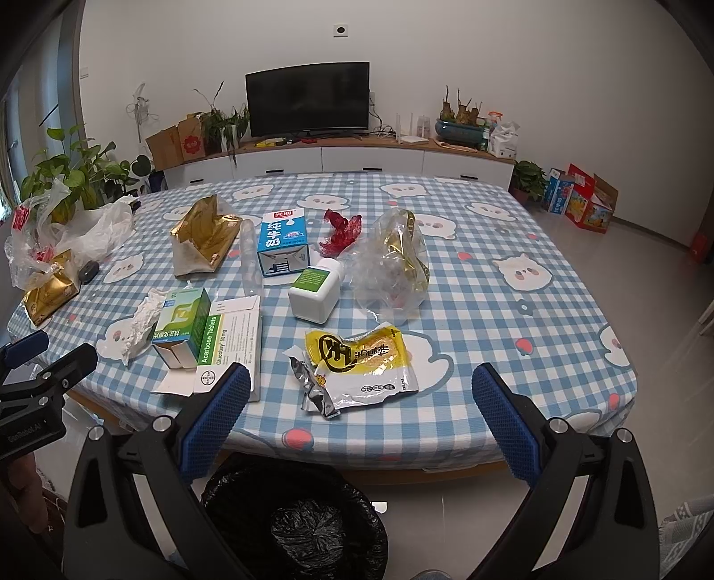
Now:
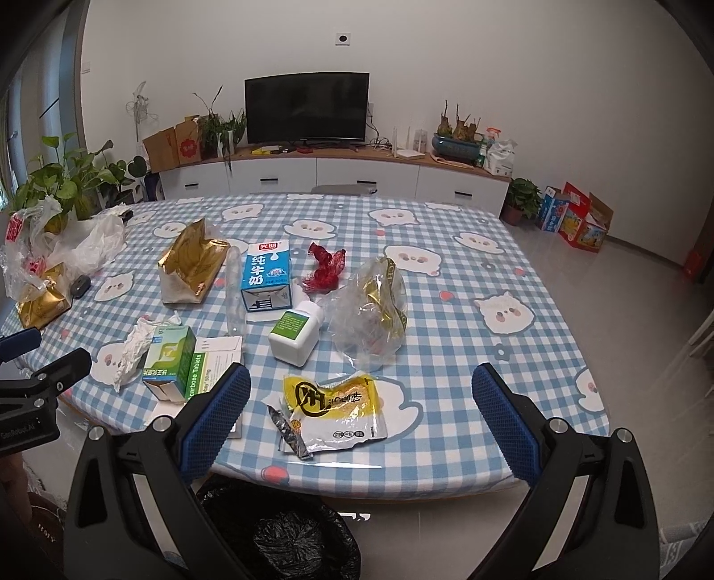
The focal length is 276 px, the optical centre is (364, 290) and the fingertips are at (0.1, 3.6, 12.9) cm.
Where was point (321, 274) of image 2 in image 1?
[338, 238]
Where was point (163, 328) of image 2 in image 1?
[176, 292]
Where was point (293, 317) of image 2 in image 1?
[314, 272]
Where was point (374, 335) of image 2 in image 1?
[398, 287]
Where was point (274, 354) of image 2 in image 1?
[294, 313]
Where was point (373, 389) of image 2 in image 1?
[400, 341]
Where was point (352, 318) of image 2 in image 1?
[375, 269]
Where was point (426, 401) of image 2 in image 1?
[456, 353]
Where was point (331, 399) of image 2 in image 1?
[357, 352]
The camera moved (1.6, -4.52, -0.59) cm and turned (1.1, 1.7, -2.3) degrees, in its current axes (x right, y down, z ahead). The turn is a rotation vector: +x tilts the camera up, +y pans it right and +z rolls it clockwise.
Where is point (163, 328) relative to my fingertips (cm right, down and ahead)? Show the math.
Same point in image 1: (176, 292)
Lens distortion: too large to triangulate
Depth by eye ≈ 25.1 cm
Right of the camera ≈ -22.9 cm
Down from the camera ≈ 4.4 cm
From the fingertips = (right, down, depth) − fingertips = (-22.9, 4.4, 25.1) − (0.1, 3.6, 12.9) = (-23.0, 0.8, 12.2) cm
If I closed now, would that point be between the fingertips? no
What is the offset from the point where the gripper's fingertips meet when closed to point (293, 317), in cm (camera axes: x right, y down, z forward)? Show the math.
Same point in image 1: (314, 272)
Lens distortion: small
Without the rotation = (314, 272) rotated by (-1.1, -1.7, 2.3) degrees = (306, 275)
Shift in y = 275 − 317 = -42 px
Pixels from centre = 275 − 290 = -15 px
Depth = (focal length × move down − pixels from centre × move ahead) ÷ shift = (276 × (-4.52) − (-15) × (-0.59)) ÷ (-42) = (-1247.52 − 8.85) ÷ (-42) = -1256.37 ÷ (-42) = 29.9 cm
Right of the camera ≈ -7.8 cm
Down from the camera ≈ 3.1 cm
From the fingertips = (right, down, depth) − fingertips = (-7.8, 3.1, 29.9) − (0.1, 3.6, 12.9) = (-7.9, -0.5, 17.0) cm
If I closed now, would that point be between the fingertips? no
